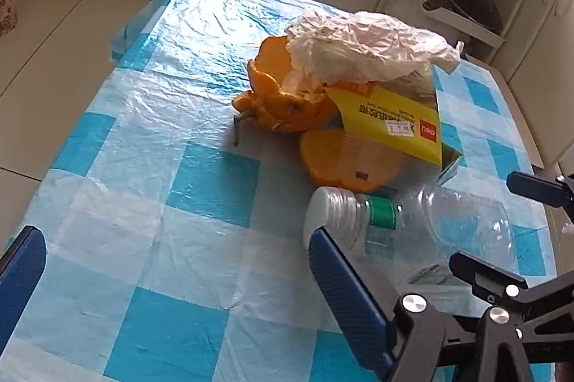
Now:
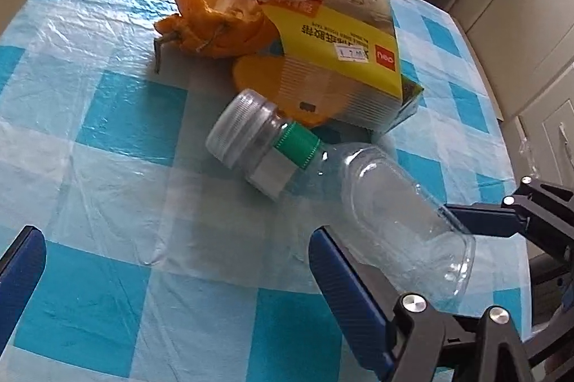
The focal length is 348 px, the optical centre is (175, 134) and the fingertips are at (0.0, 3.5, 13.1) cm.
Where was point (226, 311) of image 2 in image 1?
[290, 349]
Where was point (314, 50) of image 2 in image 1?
[368, 127]
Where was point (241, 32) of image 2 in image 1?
[309, 112]
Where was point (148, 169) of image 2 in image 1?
[228, 229]
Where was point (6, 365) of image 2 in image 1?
out of view
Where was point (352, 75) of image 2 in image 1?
[400, 147]
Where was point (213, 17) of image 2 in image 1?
[286, 99]
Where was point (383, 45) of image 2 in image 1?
[426, 120]
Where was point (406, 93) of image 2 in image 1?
[446, 160]
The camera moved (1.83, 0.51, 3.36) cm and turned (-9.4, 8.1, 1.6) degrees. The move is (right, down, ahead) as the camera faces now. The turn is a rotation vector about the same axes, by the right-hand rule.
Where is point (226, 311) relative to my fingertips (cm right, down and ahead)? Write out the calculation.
In image 1: (290, 349)
Lens distortion: too large to triangulate
Depth by eye ≈ 15.2 cm
Right of the camera ≈ 2.5 cm
Down from the camera ≈ 8.6 cm
From the fingertips = (right, down, depth) - fingertips = (2.5, 8.6, 15.2) - (0.0, 3.5, 13.1) = (2.5, 5.1, 2.1) cm
Between the fingers? no
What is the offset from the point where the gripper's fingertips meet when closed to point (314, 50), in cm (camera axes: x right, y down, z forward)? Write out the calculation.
In image 1: (368, 127)
Lens distortion: too large to triangulate
Depth by eye ≈ 17.1 cm
Right of the camera ≈ 7.4 cm
Down from the camera ≈ -4.5 cm
From the fingertips = (right, down, depth) - fingertips = (7.4, -4.5, 17.1) - (0.0, 3.5, 13.1) = (7.4, -8.0, 4.0) cm
Between the fingers? no
